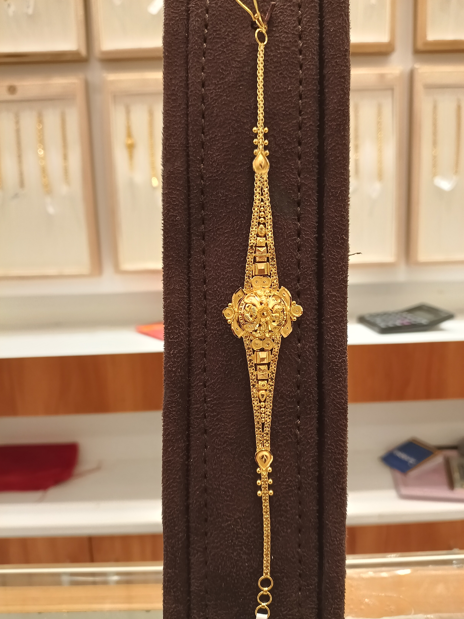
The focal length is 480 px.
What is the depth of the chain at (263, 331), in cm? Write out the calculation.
Edge pixels: (255, 0), (255, 617)
True size ≈ 19.5 cm
Size in the image = 617 − 0 = 617 px
Distance = focal length × true size ÷ size in the image = 480 × 19.5 ÷ 617 = 15.2 cm
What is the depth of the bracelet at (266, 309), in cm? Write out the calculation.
Edge pixels: (239, 1), (266, 617)
True size ≈ 19.4 cm
Size in the image = √((266 − 239)² + (617 − 1)²) = 617 px
Distance = focal length × true size ÷ size in the image = 480 × 19.4 ÷ 617 = 15.1 cm
